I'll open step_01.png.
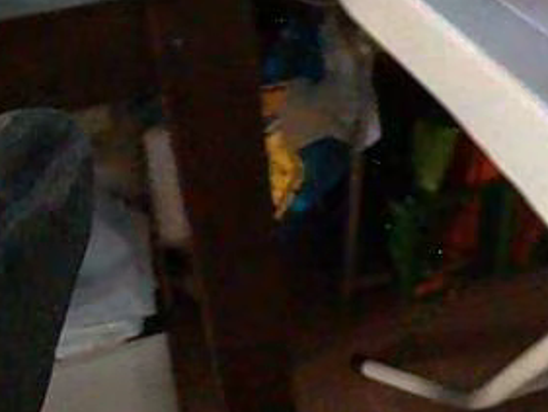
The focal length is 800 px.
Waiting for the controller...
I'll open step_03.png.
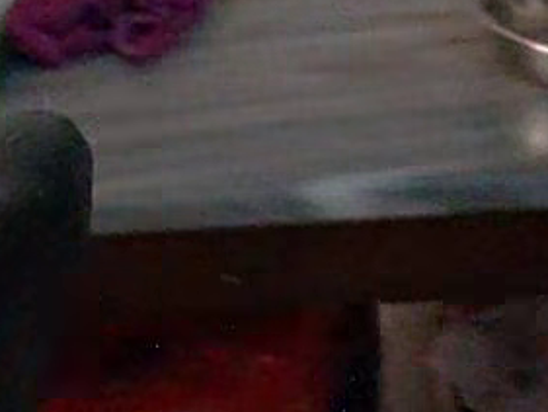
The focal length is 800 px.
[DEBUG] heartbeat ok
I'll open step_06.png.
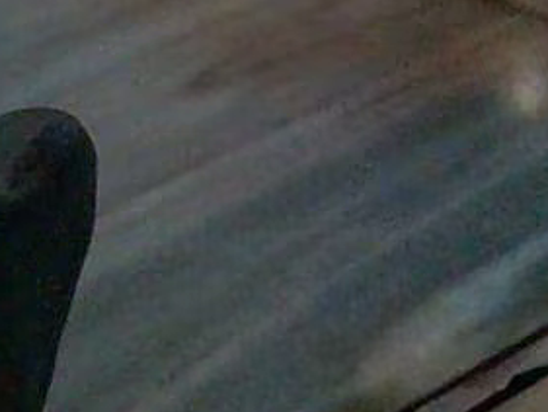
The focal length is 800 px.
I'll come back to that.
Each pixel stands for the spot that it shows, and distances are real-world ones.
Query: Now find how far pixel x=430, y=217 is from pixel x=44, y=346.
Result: 0.123 metres
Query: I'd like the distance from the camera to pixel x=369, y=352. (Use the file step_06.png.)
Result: 0.166 metres
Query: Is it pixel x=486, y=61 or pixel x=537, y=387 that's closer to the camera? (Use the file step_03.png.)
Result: Pixel x=486, y=61
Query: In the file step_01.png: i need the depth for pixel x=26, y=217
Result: 0.078 metres
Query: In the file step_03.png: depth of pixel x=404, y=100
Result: 0.386 metres
